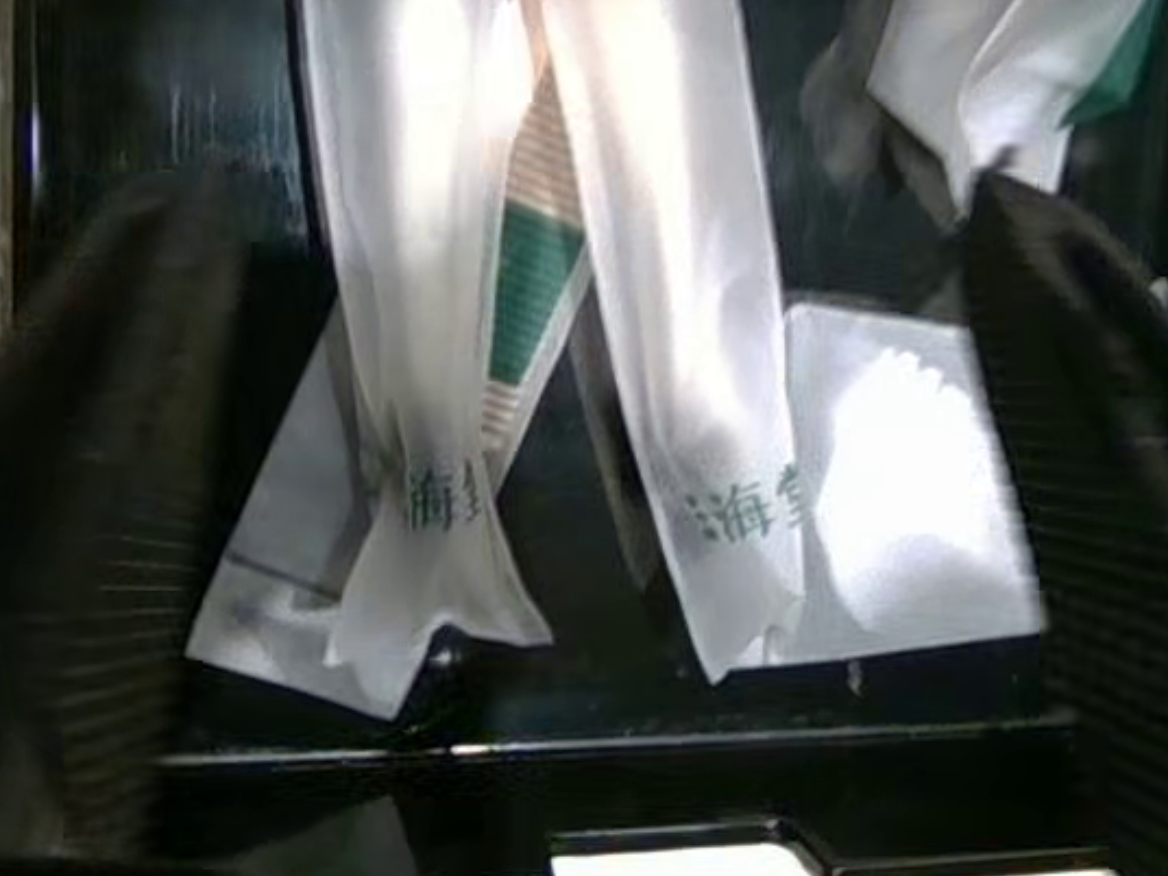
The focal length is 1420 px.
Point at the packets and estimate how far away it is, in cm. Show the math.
Position in the image: (659, 347)
Edges: (599, 289), (779, 271)
Apparent span = √((779 - 599)² + (289 - 271)²) = 181 px
Actual span ≈ 3.0 cm
Distance = focal length × actual span / apparent span = 1420 × 3.0 / 181 = 23.5 cm
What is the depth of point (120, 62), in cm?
22.9
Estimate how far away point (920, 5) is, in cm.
23.1
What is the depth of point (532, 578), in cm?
25.3
